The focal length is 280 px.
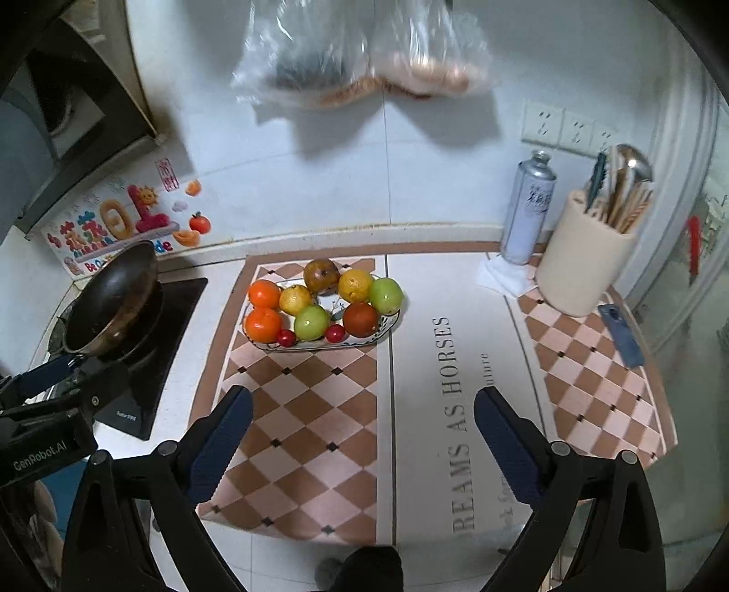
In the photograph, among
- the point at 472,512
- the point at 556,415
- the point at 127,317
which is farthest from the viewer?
the point at 127,317

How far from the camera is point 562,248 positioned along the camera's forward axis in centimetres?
39.0

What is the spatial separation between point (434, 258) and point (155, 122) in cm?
65.5

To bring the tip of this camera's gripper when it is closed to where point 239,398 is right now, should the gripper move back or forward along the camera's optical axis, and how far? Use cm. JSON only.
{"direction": "back", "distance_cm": 2.8}

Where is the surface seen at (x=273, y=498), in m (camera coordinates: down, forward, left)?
(0.252, 0.298, 0.118)

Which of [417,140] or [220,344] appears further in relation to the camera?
[220,344]

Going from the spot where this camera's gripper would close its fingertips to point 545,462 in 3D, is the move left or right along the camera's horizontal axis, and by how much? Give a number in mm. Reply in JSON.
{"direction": "right", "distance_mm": 54}

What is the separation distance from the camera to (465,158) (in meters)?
0.449

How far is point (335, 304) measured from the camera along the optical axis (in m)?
0.496

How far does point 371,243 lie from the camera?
602 millimetres

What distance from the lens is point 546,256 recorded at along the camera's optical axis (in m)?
0.449

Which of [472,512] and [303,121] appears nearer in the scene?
[472,512]

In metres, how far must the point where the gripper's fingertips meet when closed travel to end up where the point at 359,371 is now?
0.294

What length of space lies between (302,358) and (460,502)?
31.9 cm

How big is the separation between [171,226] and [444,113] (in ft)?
2.135

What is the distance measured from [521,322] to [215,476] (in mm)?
494

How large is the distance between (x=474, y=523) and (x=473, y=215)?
56.2 centimetres

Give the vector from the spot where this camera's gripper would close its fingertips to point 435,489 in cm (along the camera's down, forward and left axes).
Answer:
(19.1, 16.4, -9.0)

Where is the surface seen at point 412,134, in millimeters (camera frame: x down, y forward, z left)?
(-307, 420, -87)

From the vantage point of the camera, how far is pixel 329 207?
0.545 metres

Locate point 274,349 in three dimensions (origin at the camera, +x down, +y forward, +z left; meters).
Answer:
(0.063, 0.423, 0.138)

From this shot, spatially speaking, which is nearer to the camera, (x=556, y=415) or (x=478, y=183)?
(x=556, y=415)

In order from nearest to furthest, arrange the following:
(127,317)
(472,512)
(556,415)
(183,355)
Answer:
(472,512), (556,415), (127,317), (183,355)

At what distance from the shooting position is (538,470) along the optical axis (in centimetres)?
6.1

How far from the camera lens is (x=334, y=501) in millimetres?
295

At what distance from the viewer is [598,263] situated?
336 millimetres

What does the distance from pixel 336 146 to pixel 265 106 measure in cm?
15.2
